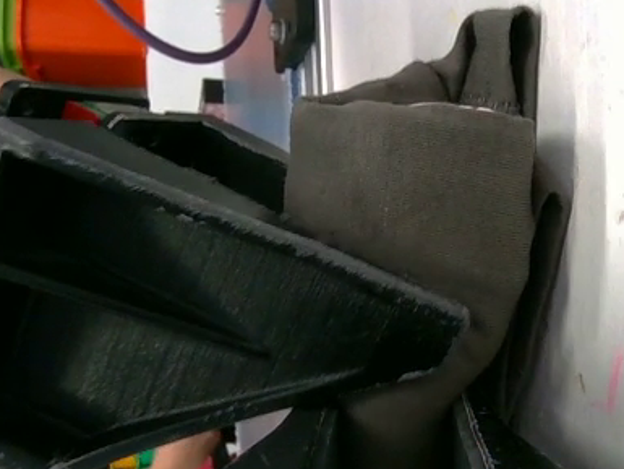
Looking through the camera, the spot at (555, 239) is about 11.8 cm away.
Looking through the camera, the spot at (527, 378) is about 13.0 cm away.
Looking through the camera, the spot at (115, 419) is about 12.4 cm away.
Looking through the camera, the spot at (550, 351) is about 12.2 cm away.
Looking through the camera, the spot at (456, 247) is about 11.3 cm away.
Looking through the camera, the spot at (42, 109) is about 14.2 cm away.
